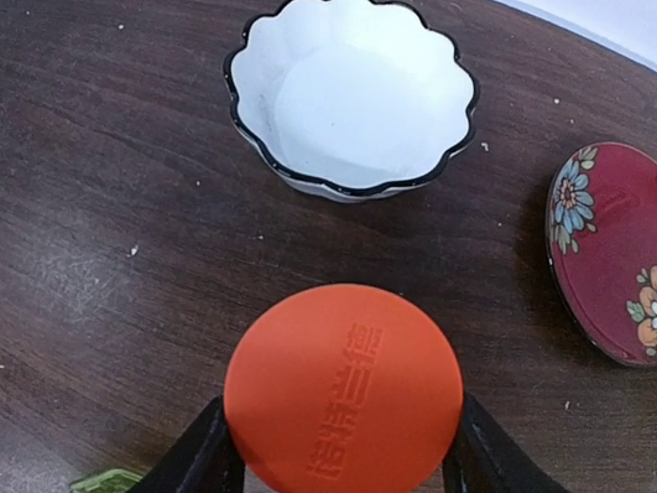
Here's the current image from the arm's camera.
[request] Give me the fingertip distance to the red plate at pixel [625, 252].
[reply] roughly 9.6 inches
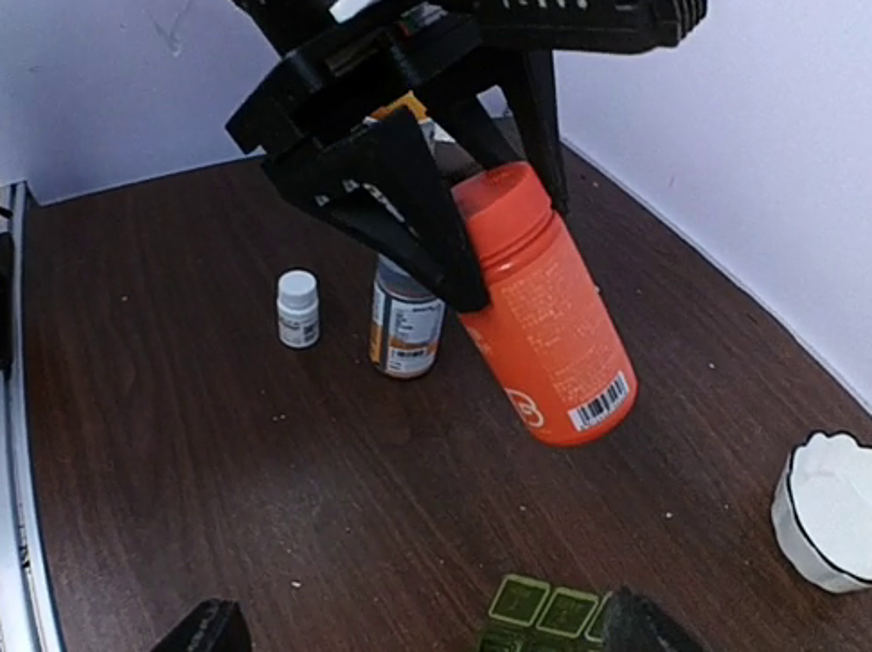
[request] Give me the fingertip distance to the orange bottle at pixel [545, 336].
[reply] roughly 5.5 inches
